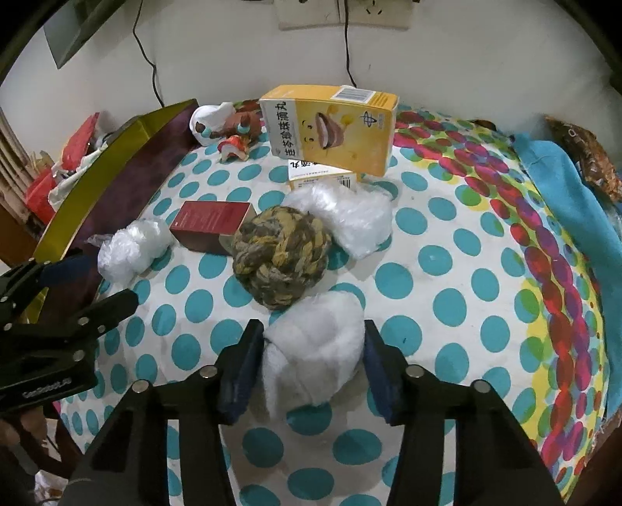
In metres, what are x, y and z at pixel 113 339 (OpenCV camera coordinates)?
(-0.165, 0.062, 0.142)

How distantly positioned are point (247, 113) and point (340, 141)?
145 mm

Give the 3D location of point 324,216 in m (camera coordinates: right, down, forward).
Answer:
(0.008, -0.027, 0.130)

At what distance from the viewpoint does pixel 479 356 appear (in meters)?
0.108

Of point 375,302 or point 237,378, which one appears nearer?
point 237,378

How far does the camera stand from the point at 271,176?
20.2 cm

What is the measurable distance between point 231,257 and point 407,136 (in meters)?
0.212

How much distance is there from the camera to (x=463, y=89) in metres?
0.198

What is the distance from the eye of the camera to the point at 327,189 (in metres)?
0.135

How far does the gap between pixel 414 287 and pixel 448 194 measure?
9.3cm

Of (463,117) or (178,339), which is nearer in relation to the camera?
(178,339)

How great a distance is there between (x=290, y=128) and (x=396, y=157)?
0.357 ft

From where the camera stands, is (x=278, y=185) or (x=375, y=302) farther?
(x=278, y=185)

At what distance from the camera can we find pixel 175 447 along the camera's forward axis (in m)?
0.100

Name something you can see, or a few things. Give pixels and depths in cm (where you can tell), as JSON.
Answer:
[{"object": "polka-dot tablecloth", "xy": [447, 273], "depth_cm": 13.6}, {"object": "woven rope ball", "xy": [280, 257]}, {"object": "red box", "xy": [210, 226], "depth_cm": 14.4}, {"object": "rolled white sock", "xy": [311, 350], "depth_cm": 9.3}]

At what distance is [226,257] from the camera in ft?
0.543

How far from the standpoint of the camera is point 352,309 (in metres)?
0.103

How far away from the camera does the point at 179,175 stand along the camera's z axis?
0.761 feet
